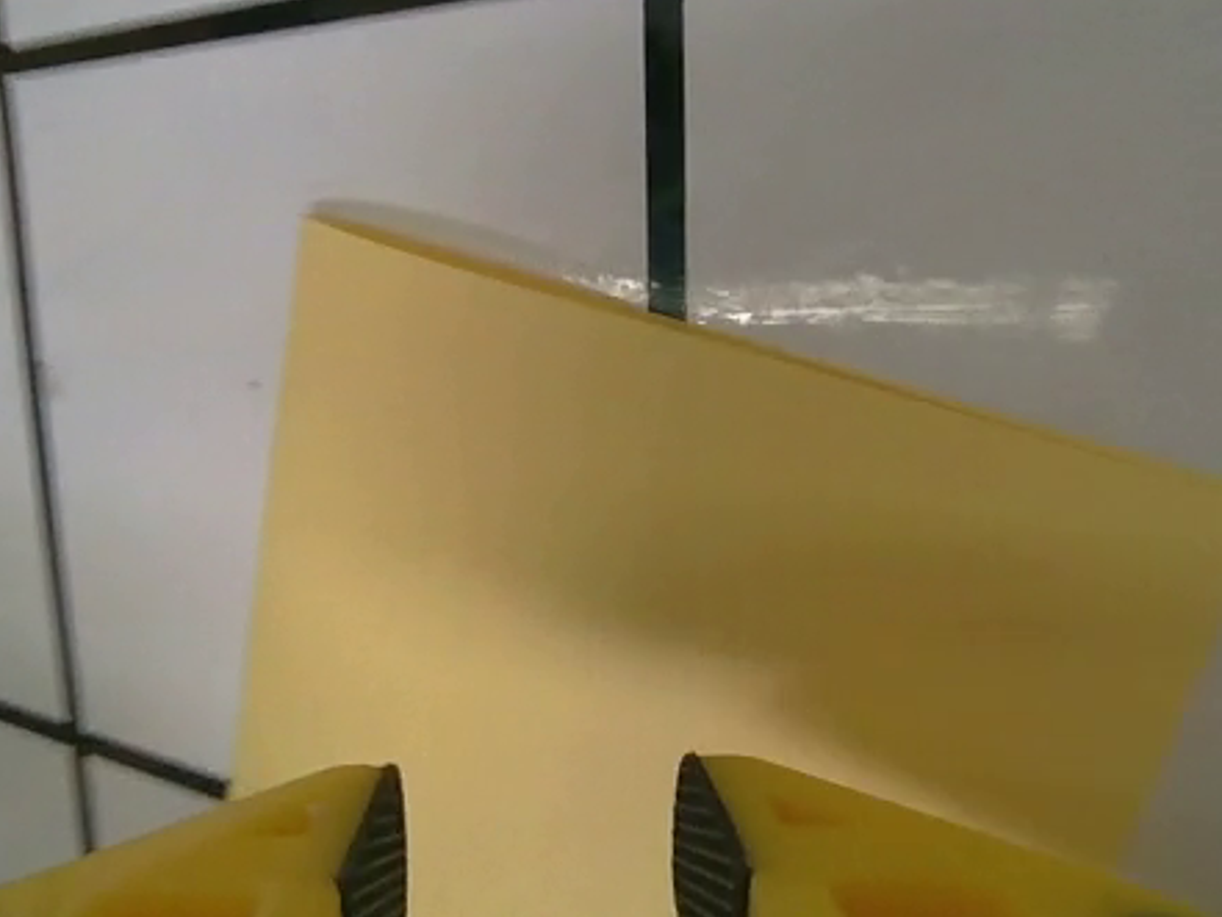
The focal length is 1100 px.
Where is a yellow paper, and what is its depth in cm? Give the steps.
Position in the image: (588, 538)
Edge pixels: (255, 606), (1110, 861)
Size in pixels = √((1110 - 255)² + (861 - 606)²) = 892 px
True size ≈ 9.8 cm
Distance from the camera = focal length × true size / size in pixels = 1100 × 9.8 / 892 = 12.1 cm
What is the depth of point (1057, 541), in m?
0.089
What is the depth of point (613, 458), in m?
0.109
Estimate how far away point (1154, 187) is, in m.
0.081
